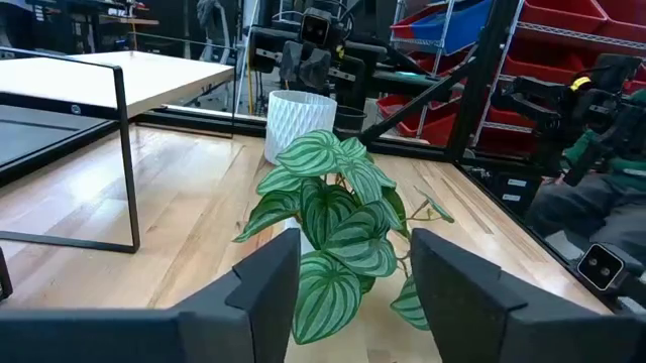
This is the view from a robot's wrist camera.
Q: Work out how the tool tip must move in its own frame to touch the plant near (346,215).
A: 0.3 in to the right / 2.5 in down / 6.1 in forward
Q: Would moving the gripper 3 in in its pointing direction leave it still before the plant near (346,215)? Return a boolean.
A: true
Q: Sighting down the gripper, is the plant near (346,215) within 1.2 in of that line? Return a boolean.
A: false
